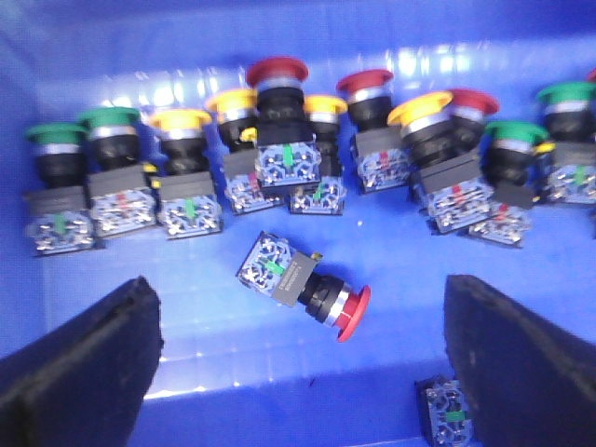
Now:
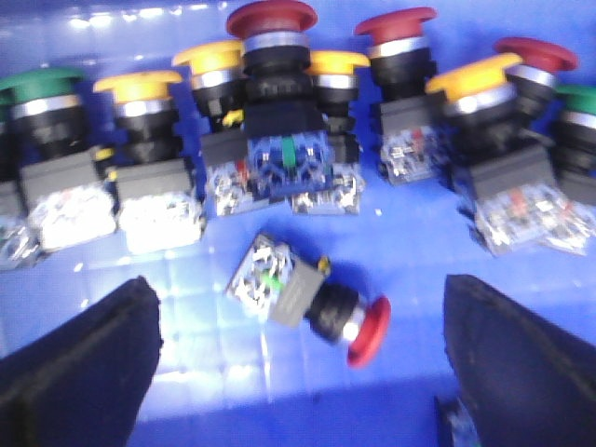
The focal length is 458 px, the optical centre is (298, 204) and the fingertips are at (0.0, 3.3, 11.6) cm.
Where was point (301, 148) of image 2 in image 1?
[297, 154]
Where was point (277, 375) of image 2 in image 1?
[277, 361]
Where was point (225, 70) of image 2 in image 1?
[243, 109]
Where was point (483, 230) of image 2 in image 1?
[435, 217]
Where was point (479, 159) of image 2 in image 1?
[427, 165]
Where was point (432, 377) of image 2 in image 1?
[411, 364]
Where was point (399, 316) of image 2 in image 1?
[380, 309]
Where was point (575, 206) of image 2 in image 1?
[511, 209]
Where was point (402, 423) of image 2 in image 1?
[387, 405]
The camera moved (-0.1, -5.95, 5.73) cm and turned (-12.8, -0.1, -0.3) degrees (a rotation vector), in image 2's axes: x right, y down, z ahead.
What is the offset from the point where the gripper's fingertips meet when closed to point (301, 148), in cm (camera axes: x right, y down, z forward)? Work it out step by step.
Same point in image 1: (297, 154)
Lens distortion: small
Without the rotation = (297, 154) rotated by (12.8, 0.1, 0.3) degrees = (298, 46)
Shift in y = 46 - 148 = -102 px
Pixels from centre = 46 - 204 = -158 px
Depth = (focal length * move down - pixels from centre * move ahead) / shift = (458 * (-5.95) - (-158) * 5.73) / (-102) = (-2725.1 - (-905.34)) / (-102) = -1819.76 / (-102) = 17.8 cm
Right of the camera = (x - centre x) * depth / focal length = (301 - 298) * 17.8 / 458 = 0.1 cm
Down from the camera = (y - centre y) * depth / focal length = (148 - 204) * 17.8 / 458 = -2.2 cm
Offset = (right, down, depth) - fingertips = (0.1, -2.2, 17.8) - (0.0, 3.3, 11.6) = (0.1, -5.5, 6.2) cm
Would closing now pinch that exact spot? no
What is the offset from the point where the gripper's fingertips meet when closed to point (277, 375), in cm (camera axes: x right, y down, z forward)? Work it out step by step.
Same point in image 1: (277, 361)
Lens distortion: small
Without the rotation = (277, 361) rotated by (12.8, 0.1, 0.3) degrees = (278, 253)
Shift in y = 253 - 375 = -122 px
Pixels from centre = 253 - 204 = 49 px
Depth = (focal length * move down - pixels from centre * move ahead) / shift = (458 * (-5.95) - 49 * 5.73) / (-122) = (-2725.1 - 280.77) / (-122) = -3005.87 / (-122) = 24.6 cm
Right of the camera = (x - centre x) * depth / focal length = (277 - 298) * 24.6 / 458 = -1.1 cm
Down from the camera = (y - centre y) * depth / focal length = (375 - 204) * 24.6 / 458 = 9.2 cm
Offset = (right, down, depth) - fingertips = (-1.1, 9.2, 24.6) - (0.0, 3.3, 11.6) = (-1.1, 5.9, 13.0) cm
Would closing now pinch that exact spot? no
